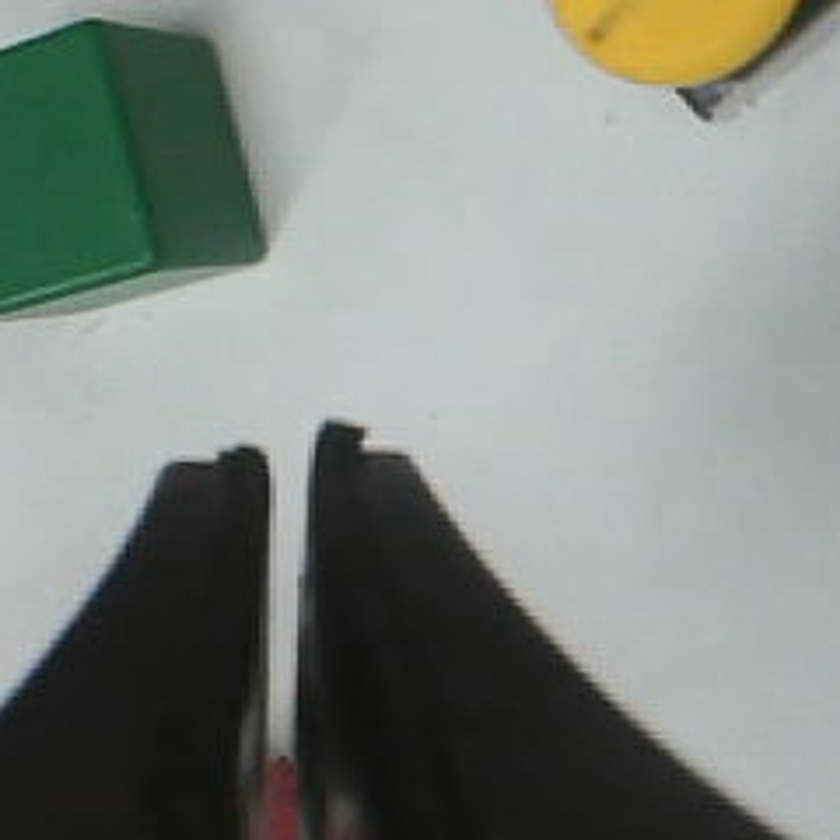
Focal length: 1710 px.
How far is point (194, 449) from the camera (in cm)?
36.1
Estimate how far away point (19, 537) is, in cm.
38.0
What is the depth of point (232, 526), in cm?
10.4
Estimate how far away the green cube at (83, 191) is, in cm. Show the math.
Physical size ≈ 5.0 cm
Edge pixels: (45, 38), (110, 299)
Size in the image = sqrt((110 - 45)^2 + (299 - 38)^2) = 269 px
Depth = focal length * physical size / size in the image = 1710 * 5.0 / 269 = 31.8 cm
